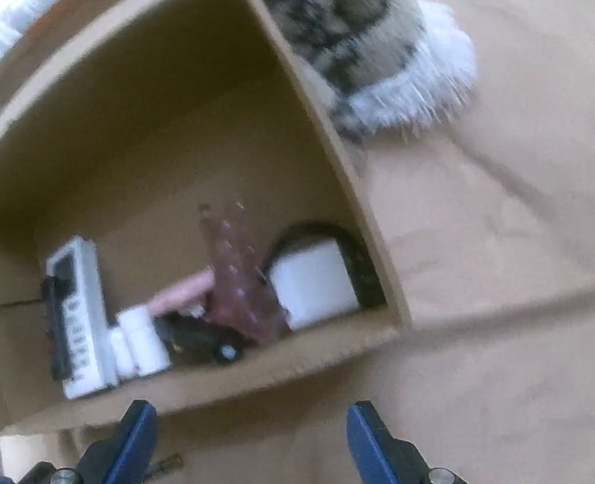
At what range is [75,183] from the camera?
0.876ft

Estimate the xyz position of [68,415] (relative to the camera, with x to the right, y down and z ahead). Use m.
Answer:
(-0.141, 0.102, 0.170)

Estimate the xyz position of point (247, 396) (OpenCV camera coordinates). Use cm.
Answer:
(-3.0, 9.3, 20.3)

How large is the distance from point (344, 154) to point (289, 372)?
0.261 feet

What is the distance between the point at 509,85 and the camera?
23.1 centimetres

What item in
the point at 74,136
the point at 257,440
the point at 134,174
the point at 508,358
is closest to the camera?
the point at 508,358

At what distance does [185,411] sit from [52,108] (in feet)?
0.708

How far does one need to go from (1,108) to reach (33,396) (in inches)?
12.34

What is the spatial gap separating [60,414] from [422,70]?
0.342 m

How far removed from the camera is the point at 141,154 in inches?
10.13

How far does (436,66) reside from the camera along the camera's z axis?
219mm

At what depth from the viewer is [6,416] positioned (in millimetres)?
179

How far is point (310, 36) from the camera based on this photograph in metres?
0.256

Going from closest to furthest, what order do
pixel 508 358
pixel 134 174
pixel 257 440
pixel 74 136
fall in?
pixel 508 358
pixel 257 440
pixel 74 136
pixel 134 174

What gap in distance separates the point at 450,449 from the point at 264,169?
7.88 inches

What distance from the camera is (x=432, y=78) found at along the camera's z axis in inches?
8.66

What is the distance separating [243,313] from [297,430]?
7.5 centimetres

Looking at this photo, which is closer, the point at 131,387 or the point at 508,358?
the point at 508,358

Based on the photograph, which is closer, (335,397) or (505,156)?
(335,397)

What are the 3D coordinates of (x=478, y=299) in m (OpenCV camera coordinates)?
(0.102, 0.027, 0.183)

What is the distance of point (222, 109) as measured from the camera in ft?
0.801

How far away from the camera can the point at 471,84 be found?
0.221m
